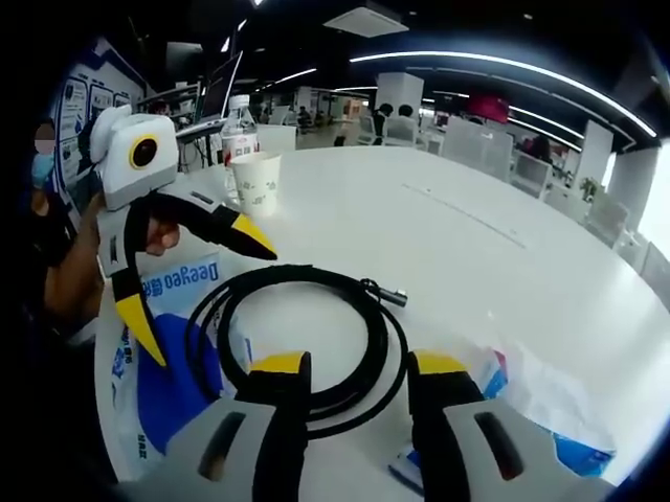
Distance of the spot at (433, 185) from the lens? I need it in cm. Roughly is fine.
50 centimeters.
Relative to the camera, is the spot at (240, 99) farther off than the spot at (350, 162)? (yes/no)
No.
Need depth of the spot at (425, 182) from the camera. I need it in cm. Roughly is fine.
51 centimeters.
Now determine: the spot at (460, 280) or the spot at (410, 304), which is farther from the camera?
The spot at (460, 280).
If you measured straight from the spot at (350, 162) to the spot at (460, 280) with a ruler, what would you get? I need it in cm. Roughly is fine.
50 centimeters.
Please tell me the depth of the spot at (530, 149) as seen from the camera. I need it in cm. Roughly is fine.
168 centimeters.
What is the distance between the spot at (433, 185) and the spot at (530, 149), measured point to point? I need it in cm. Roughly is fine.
230 centimeters.
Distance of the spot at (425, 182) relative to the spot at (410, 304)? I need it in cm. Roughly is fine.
41 centimeters.
